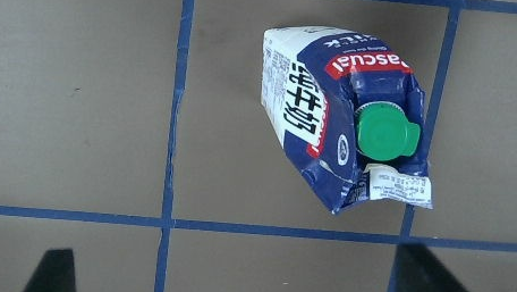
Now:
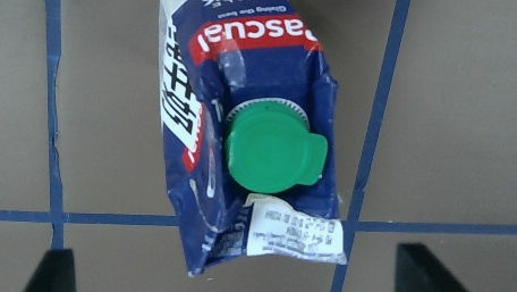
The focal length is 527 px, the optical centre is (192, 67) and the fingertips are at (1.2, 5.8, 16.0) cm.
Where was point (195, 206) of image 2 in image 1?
[328, 174]
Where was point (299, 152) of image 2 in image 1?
[402, 135]
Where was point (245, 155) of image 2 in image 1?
[369, 135]
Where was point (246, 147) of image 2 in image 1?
[369, 130]
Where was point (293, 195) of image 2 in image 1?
[397, 164]
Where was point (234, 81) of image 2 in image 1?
[360, 90]
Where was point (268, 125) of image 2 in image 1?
[383, 117]
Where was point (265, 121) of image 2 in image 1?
[381, 114]
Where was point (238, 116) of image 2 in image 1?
[363, 111]
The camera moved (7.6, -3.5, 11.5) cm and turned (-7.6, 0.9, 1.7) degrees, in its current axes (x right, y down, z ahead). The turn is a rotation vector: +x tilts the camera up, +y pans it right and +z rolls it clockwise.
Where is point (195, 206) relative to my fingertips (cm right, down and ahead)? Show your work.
In image 1: (328, 174)
Lens distortion: small
Corrected for the turn = (328, 174) rotated by (7.6, -0.9, -1.7) degrees = (319, 99)
Disparity in x = 319 - 195 = 124 px
Pixels from centre = 319 - 192 = 127 px
Depth = (focal length * move right - pixels from centre * move ahead) / disparity = (527 * 7.6 - 127 * 11.5) / 124 = (4005.2 - 1460.5) / 124 = 2544.7 / 124 = 20.5 cm
Right of the camera = (x - centre x) * depth / focal length = (195 - 192) * 20.5 / 527 = 0.1 cm
Down from the camera = (y - centre y) * depth / focal length = (206 - 67) * 20.5 / 527 = 5.4 cm
From the fingertips = (right, down, depth) - fingertips = (0.1, 5.4, 20.5) - (1.2, 5.8, 16.0) = (-1.1, -0.4, 4.5) cm
Is that point where the fingertips would close? no
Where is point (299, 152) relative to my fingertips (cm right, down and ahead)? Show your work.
In image 1: (402, 135)
Lens distortion: small
Corrected for the turn = (402, 135) rotated by (7.6, -0.9, -1.7) degrees = (392, 58)
Disparity in y = 58 - 152 = -94 px
Pixels from centre = 58 - 67 = -9 px
Depth = (focal length * move down - pixels from centre * move ahead) / disparity = (527 * (-3.5) - (-9) * 11.5) / (-94) = (-1844.5 - (-103.5)) / (-94) = -1741 / (-94) = 18.5 cm
Right of the camera = (x - centre x) * depth / focal length = (299 - 192) * 18.5 / 527 = 3.8 cm
Down from the camera = (y - centre y) * depth / focal length = (152 - 67) * 18.5 / 527 = 3.0 cm
From the fingertips = (right, down, depth) - fingertips = (3.8, 3.0, 18.5) - (1.2, 5.8, 16.0) = (2.6, -2.8, 2.5) cm
Is that point where the fingertips would close? no
